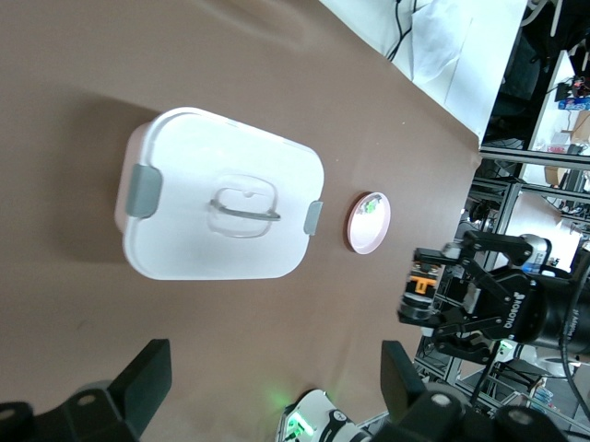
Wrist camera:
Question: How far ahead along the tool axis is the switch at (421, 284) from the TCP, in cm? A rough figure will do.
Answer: 18 cm

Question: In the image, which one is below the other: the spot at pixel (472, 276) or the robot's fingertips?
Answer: the robot's fingertips

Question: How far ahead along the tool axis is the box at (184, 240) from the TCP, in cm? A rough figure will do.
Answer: 34 cm

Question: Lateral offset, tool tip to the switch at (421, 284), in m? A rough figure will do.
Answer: right by 0.13 m

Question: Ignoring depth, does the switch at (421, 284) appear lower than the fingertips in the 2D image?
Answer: no

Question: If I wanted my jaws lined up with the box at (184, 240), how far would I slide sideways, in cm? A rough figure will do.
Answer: left by 15 cm

